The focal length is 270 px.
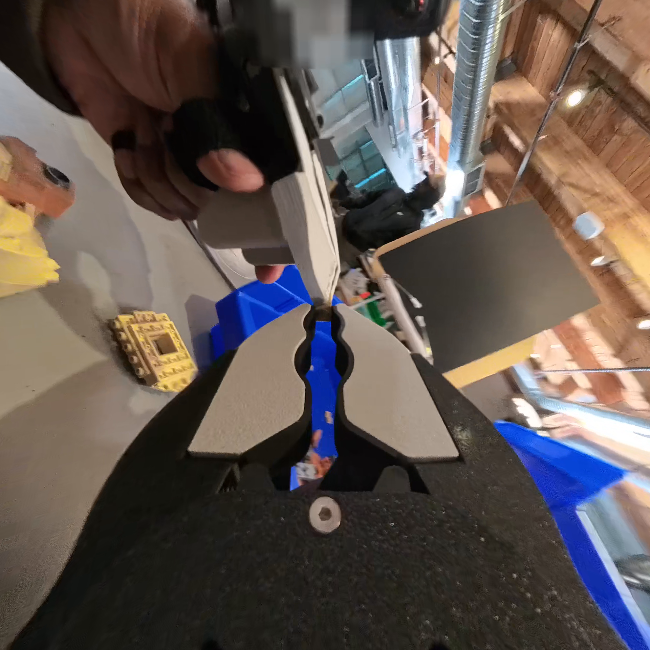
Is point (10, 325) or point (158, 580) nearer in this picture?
point (158, 580)

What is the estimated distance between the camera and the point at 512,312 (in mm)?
570

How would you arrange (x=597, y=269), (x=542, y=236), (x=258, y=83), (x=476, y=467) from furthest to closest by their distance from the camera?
1. (x=597, y=269)
2. (x=542, y=236)
3. (x=258, y=83)
4. (x=476, y=467)

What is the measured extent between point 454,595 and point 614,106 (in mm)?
4101

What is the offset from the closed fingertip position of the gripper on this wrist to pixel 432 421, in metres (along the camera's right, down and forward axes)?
(0.029, 0.034, -0.072)

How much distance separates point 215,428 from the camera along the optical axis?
0.225ft

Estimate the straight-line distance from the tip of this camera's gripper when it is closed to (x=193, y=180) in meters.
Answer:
0.086

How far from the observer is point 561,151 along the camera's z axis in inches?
117.52

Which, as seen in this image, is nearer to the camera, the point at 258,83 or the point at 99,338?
the point at 258,83

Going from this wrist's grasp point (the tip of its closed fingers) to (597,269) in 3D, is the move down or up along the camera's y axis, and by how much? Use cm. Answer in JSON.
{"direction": "up", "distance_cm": 72.5}

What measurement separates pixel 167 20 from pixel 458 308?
0.585 metres

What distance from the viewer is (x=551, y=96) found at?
2262 mm

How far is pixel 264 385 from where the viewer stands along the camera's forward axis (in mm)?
81

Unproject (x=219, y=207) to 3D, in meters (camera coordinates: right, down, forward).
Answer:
(-0.049, -0.054, 0.126)

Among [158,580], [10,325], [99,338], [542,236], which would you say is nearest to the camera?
[158,580]

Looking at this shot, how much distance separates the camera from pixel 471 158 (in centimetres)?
374.0

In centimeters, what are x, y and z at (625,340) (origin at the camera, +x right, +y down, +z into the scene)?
(380.4, 19.5, 345.6)

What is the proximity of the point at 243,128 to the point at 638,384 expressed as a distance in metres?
5.153

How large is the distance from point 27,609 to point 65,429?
0.209 feet

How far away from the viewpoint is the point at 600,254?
343.8 cm

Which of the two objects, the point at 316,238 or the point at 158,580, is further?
the point at 316,238

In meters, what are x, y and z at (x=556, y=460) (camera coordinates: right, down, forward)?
(0.241, 0.141, 0.283)

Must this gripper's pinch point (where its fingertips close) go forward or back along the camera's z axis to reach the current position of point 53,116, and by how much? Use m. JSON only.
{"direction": "forward", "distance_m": 0.059}

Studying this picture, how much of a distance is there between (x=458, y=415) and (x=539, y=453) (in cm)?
34.1

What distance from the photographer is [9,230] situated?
10.5cm

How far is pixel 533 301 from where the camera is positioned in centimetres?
57.9

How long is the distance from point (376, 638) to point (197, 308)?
253 mm
